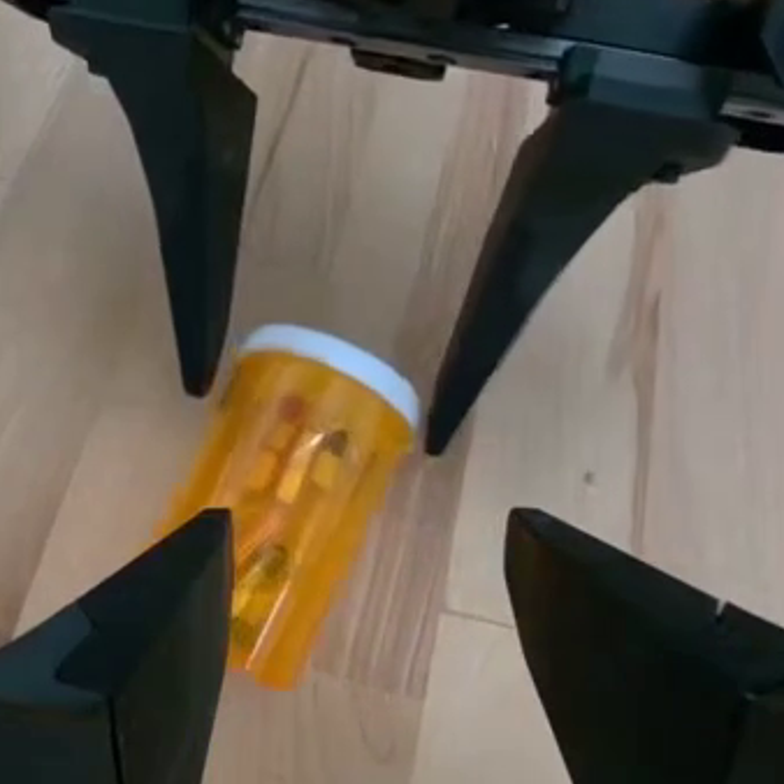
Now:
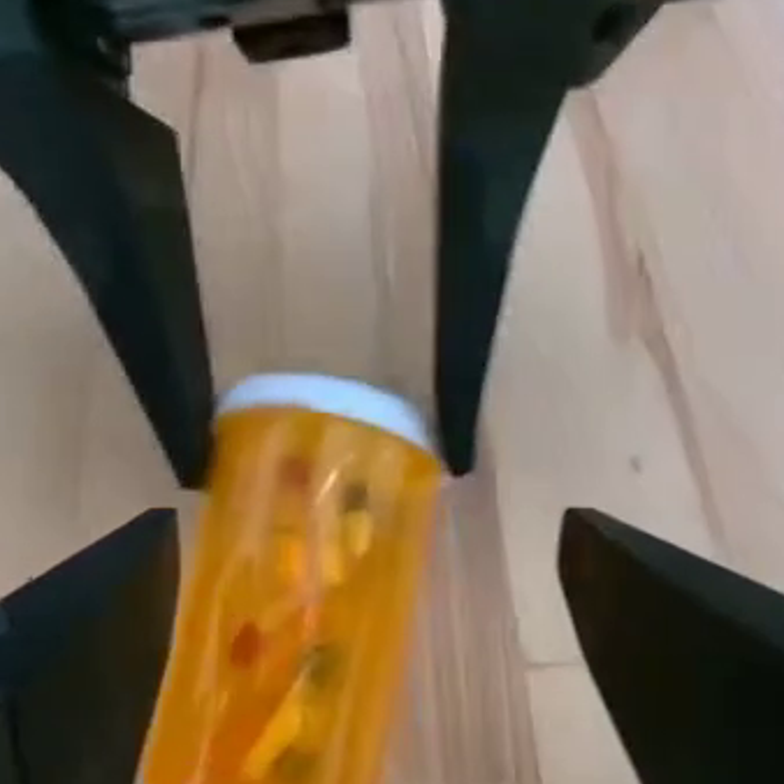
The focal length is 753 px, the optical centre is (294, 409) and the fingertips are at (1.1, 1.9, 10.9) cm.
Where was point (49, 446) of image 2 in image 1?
[98, 324]
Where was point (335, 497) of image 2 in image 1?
[320, 437]
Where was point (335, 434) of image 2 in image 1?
[336, 389]
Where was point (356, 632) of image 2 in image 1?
[311, 544]
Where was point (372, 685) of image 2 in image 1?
[314, 589]
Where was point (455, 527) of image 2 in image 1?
[419, 492]
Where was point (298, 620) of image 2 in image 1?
[267, 522]
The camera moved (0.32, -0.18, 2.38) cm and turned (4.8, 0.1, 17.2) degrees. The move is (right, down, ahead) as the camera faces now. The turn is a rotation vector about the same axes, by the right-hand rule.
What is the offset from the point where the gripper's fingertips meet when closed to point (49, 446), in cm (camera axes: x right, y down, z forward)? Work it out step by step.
Match in image 1: (98, 324)
Lens distortion: small
Without the rotation = (98, 324) rotated by (-4.8, -0.1, -17.2) degrees = (90, 448)
Shift in x = 90 − 49 = 41 px
Pixels from centre = 90 − 294 = -204 px
Depth = (focal length × move right − pixels from centre × move ahead) / shift = (753 × 0.32 − (-204) × 2.38) / 41 = (240.96 − (-485.52)) / 41 = 726.48 / 41 = 17.7 cm
Right of the camera = (x − centre x) × depth / focal length = (49 − 294) × 17.7 / 753 = -5.8 cm
Down from the camera = (y − centre y) × depth / focal length = (446 − 409) × 17.7 / 753 = 0.9 cm
Offset = (right, down, depth) − fingertips = (-5.8, 0.9, 17.7) − (1.1, 1.9, 10.9) = (-6.9, -1.0, 6.8) cm
Would closing now pinch that exact spot? no
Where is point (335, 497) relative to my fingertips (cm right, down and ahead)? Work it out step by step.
Match in image 1: (320, 437)
Lens distortion: small
Without the rotation = (320, 437) rotated by (-4.8, -0.1, -17.2) degrees = (335, 491)
Shift in y = 491 − 497 = -6 px, too small to triangulate
Estimated depth ≈ 12.0 cm
Right of the camera = (x − centre x) × depth / focal length = (335 − 294) × 12.0 / 753 = 0.7 cm
Down from the camera = (y − centre y) × depth / focal length = (497 − 409) × 12.0 / 753 = 1.4 cm
Offset = (right, down, depth) − fingertips = (0.7, 1.4, 12.0) − (1.1, 1.9, 10.9) = (-0.4, -0.5, 1.1) cm
Would closing now pinch that exact spot? maybe
